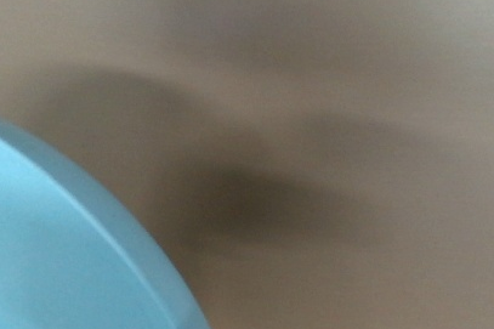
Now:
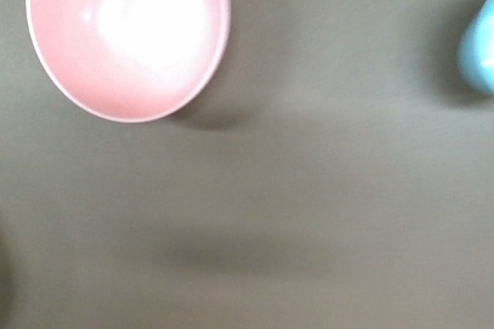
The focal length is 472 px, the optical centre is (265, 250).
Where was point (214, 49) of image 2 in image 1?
out of view
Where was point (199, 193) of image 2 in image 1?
[64, 48]
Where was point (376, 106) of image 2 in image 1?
out of view
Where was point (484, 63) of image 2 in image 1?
out of view
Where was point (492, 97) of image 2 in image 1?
out of view
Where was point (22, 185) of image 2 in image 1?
out of view
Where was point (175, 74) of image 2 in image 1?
out of view
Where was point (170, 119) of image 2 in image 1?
out of view
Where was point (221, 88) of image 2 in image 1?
out of view
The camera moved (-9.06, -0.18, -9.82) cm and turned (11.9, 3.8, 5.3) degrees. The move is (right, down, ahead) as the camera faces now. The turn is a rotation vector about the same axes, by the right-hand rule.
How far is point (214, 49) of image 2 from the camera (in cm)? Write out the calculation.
Same point in image 1: out of view, so can't triangulate
Depth ≈ 32.2 cm
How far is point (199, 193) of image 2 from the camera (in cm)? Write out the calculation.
Same point in image 1: (64, 48)
Lens distortion: small
With the camera's turn undone = (64, 48) rotated by (-11.9, -3.8, -5.3) degrees = (26, 171)
Disparity in x = 26 - 199 = -173 px
Pixels from centre = 26 - 265 = -239 px
Depth = (focal length × move right - pixels from centre × move ahead) / disparity = (472 × (-9.06) - (-239) × (-9.82)) / (-173) = (-4276.32 - 2346.98) / (-173) = -6623.3 / (-173) = 38.3 cm
